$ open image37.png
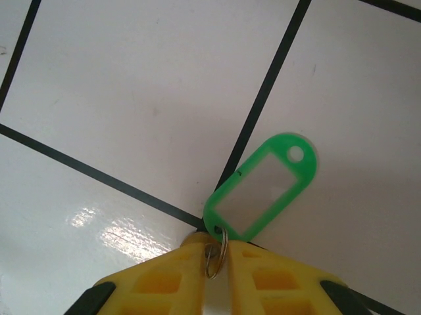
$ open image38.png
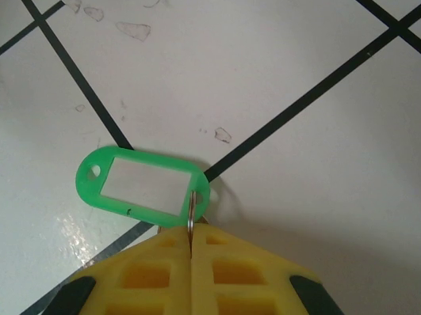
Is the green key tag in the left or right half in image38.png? left
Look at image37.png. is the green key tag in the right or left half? right
